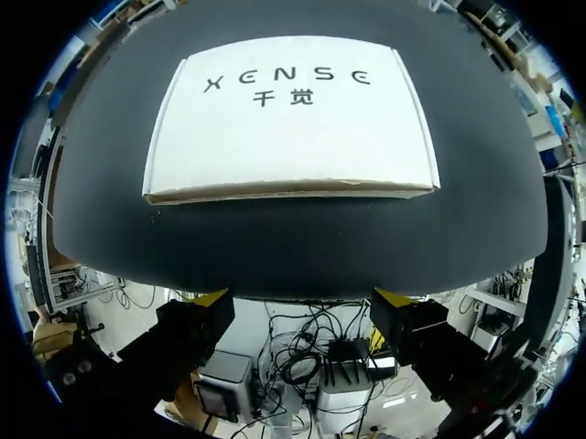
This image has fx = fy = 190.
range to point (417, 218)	14.2 centimeters
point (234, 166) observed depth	9.0 centimeters
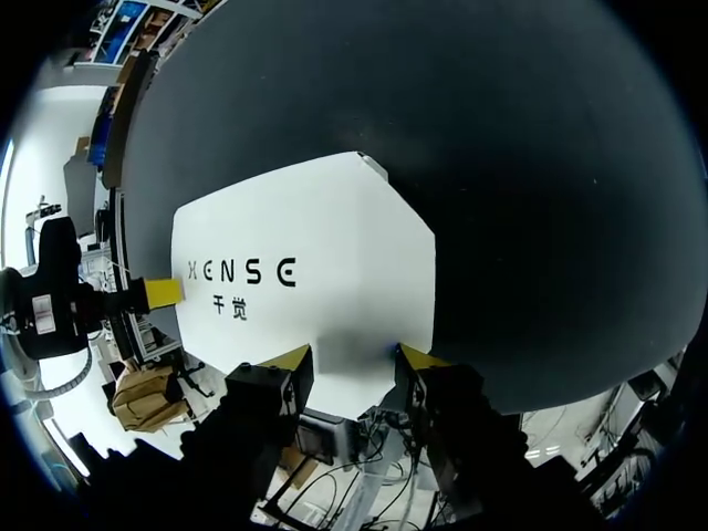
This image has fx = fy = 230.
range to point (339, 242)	11.5 centimeters
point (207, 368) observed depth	172.8 centimeters
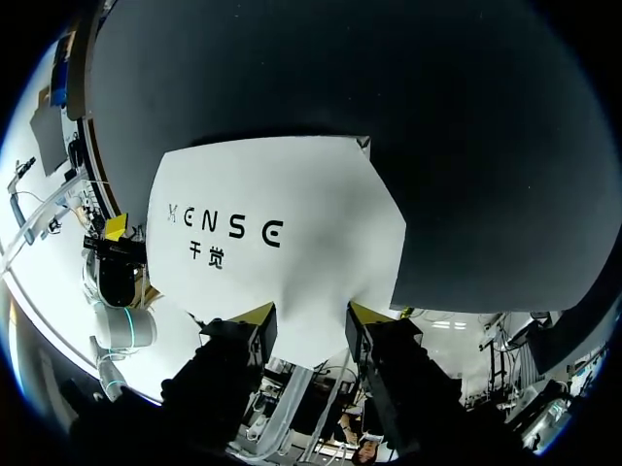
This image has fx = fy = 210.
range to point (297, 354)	12.2 centimeters
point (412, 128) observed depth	11.9 centimeters
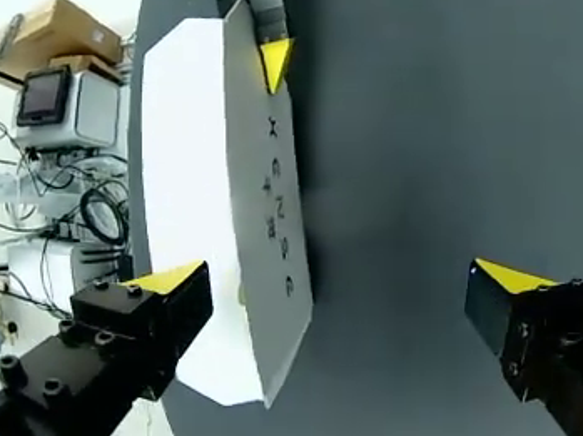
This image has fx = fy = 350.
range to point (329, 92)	31.8 centimeters
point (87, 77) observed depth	95.5 centimeters
